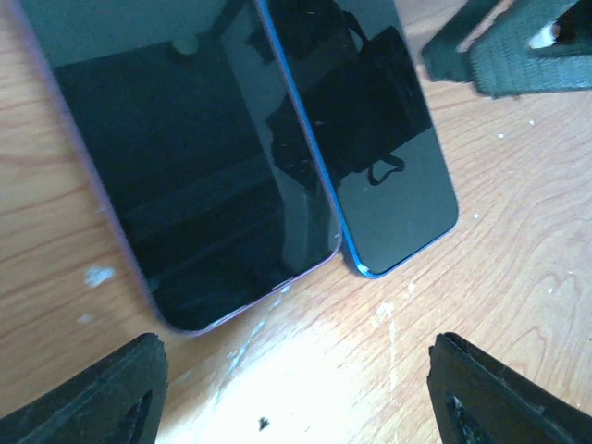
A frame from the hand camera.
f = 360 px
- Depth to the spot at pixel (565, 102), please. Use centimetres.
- ~27.0cm.
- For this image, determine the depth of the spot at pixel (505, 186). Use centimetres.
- ~21.3cm.
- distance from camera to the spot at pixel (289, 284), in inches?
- ~4.8in.
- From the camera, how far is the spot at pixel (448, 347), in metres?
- ~0.085m.
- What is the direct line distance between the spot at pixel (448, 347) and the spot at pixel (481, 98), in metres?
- ~0.176m.
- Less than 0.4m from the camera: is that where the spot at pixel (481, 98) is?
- Yes.
